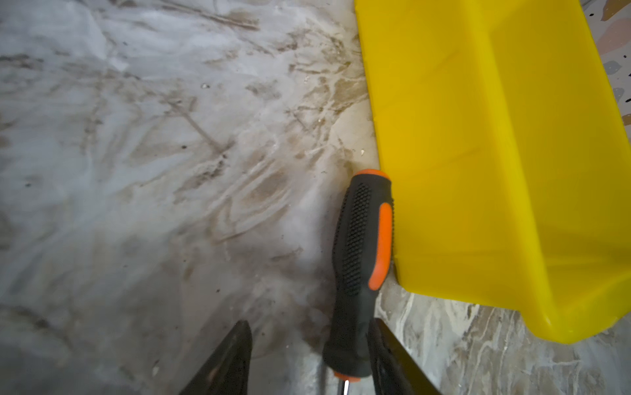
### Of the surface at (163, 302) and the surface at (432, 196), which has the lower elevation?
the surface at (163, 302)

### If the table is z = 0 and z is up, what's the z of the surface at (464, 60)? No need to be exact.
72 millimeters

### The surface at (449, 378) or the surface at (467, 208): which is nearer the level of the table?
the surface at (449, 378)

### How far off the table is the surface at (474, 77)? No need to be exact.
74 millimeters

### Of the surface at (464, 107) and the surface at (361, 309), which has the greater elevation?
the surface at (464, 107)

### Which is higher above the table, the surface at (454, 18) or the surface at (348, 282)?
the surface at (454, 18)

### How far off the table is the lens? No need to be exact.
119 millimeters

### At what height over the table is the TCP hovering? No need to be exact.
24 millimeters

